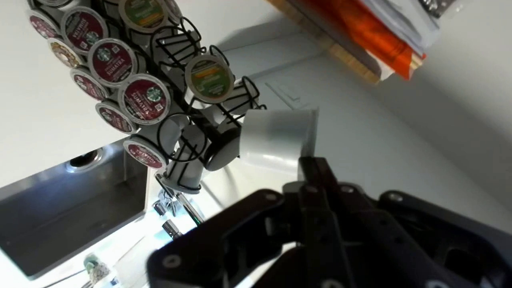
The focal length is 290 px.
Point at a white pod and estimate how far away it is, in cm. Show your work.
Position in the image: (276, 137)
Opposite edges: (240, 139), (315, 145)
Size in the image = sqrt((315 - 240)^2 + (145 - 139)^2) = 75 px
Physical size ≈ 4.7 cm
Depth = focal length * physical size / size in the image = 290 * 4.7 / 75 = 18.2 cm
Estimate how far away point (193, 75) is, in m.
0.285
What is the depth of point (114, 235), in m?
1.207
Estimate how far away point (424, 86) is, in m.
0.813
